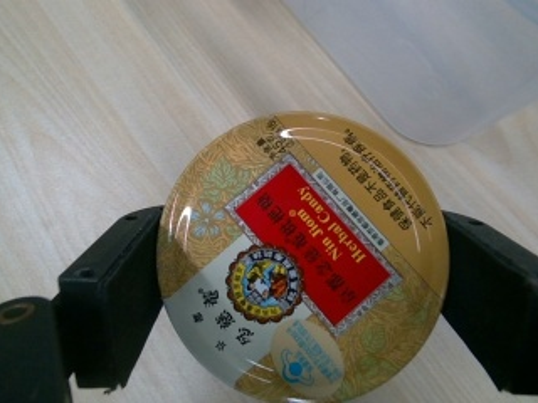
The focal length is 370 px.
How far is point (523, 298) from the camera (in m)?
0.065
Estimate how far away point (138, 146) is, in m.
0.169
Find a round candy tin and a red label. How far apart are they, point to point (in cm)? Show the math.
Round candy tin: at (303, 254), depth ≈ 8.1 cm
Red label: at (286, 214), depth ≈ 8.1 cm
Offset in the image plane ≈ 1.0 cm
Depth offset = 8.1 − 8.1 = 0.0 cm
Total distance = √(offset in the image plane² + depth offset²) = √(1.0² + 0.0²) = 1.0 cm
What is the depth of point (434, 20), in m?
0.179
